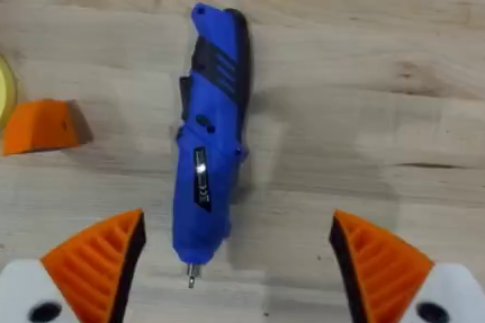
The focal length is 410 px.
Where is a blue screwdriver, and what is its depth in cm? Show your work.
Pixel: (216, 82)
Endpoints: (178, 144), (244, 148)
Size in the image = sqrt((244 - 178)^2 + (148 - 144)^2) = 66 px
Actual size: about 5.3 cm
Distance = focal length * actual size / size in the image = 410 * 5.3 / 66 = 32.9 cm
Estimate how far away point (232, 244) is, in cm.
37.3
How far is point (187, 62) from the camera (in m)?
0.35
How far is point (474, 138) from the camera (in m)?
0.36
